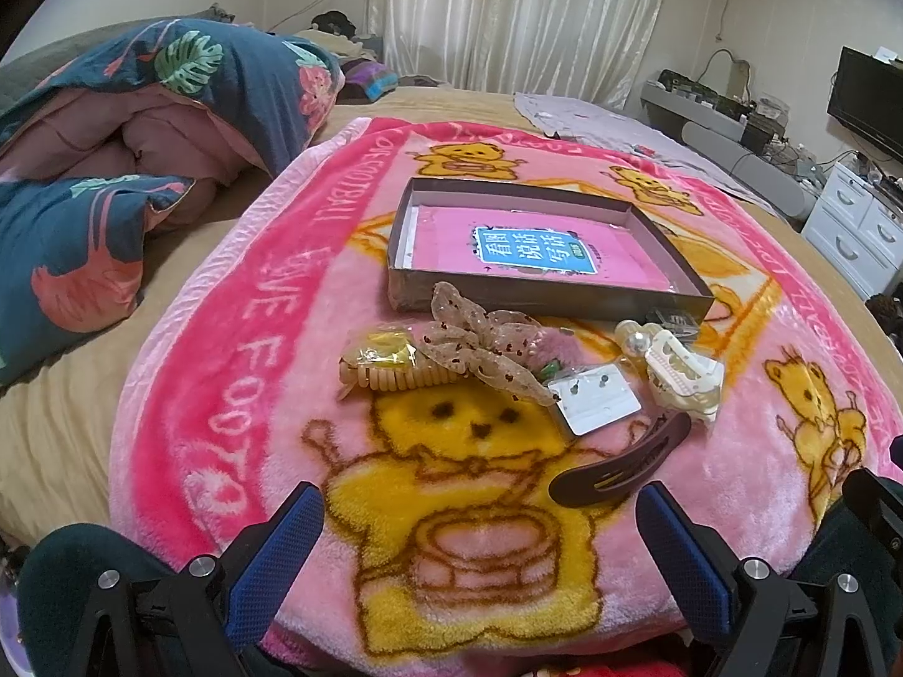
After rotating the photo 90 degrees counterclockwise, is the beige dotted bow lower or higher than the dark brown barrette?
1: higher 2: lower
2
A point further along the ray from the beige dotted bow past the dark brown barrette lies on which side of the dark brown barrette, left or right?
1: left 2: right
2
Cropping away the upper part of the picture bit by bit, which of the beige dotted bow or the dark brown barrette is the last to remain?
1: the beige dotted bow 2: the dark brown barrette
2
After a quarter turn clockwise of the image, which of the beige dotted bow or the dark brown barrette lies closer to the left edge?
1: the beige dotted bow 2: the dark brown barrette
2
